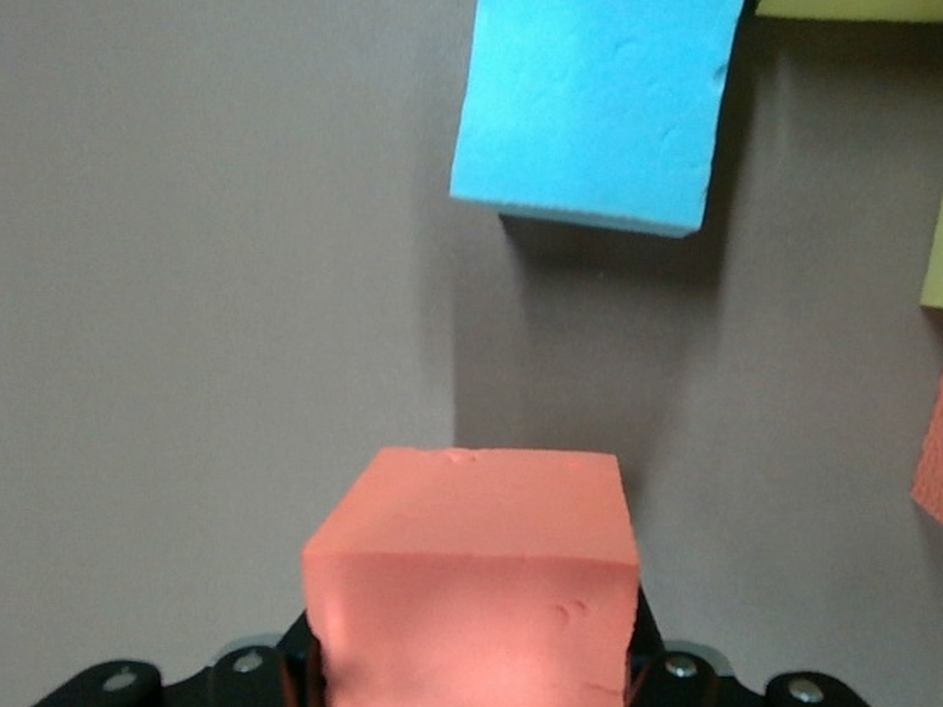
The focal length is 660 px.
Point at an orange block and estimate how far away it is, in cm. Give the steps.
Pixel: (471, 577)
Opposite edges: (308, 610), (634, 610)
Size in pixels = 634 − 308 = 326 px
True size ≈ 6.1 cm
Depth = focal length × true size ÷ size in pixels = 660 × 6.1 ÷ 326 = 12.3 cm
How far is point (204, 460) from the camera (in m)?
0.238
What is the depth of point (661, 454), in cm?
21.2
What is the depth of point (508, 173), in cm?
14.8
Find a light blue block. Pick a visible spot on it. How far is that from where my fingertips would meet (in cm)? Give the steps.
Where the fingertips would meet: pixel (485, 622), depth ≈ 16.4 cm
Light blue block: pixel (598, 66), depth ≈ 14.4 cm
Ahead = object depth − fingertip depth = 14.4 − 16.4 = -2.0 cm
Right of the fingertips ≈ 2.6 cm
Down from the fingertips ≈ -13.0 cm
Total distance = √(ahead² + right² + down²) = √((-2.0)² + 2.6² + (-13.0)²) = 13.4 cm
